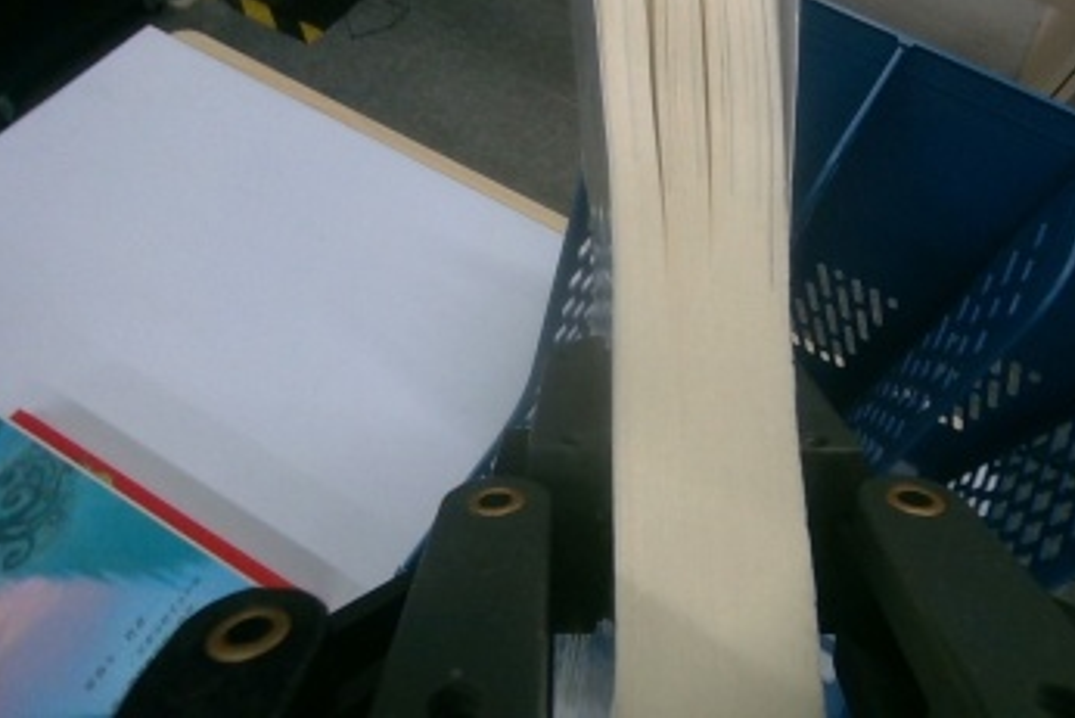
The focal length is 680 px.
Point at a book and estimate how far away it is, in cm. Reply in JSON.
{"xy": [688, 536], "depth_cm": 7.1}
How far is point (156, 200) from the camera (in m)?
0.522
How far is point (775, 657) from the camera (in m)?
0.067
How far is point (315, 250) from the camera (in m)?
0.513
